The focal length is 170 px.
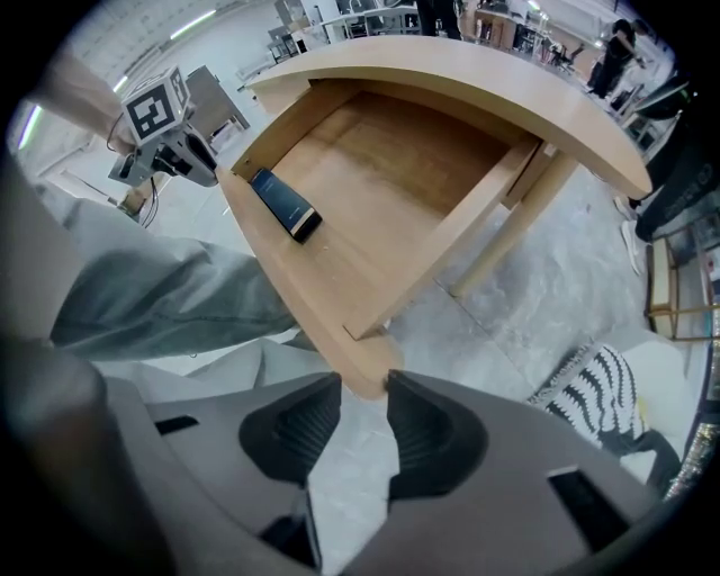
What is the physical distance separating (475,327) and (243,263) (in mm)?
577

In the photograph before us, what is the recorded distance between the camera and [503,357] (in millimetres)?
387

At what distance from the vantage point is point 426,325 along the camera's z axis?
44.9 cm

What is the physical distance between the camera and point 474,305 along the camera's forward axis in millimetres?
435

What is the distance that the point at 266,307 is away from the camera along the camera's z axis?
1.055 ft

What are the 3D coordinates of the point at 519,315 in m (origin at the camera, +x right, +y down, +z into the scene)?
(0.463, 0.078, 0.401)

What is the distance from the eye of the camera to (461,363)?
0.408 metres

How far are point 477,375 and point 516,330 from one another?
179 mm

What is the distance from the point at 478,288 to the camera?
0.443 m

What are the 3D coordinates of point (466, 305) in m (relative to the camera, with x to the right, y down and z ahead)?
(0.290, 0.046, 0.440)

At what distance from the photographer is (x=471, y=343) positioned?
0.414m

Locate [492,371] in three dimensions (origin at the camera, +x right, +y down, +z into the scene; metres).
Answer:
(0.360, 0.232, 0.385)

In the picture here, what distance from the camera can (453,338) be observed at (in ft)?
1.401

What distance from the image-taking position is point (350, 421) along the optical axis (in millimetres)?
432
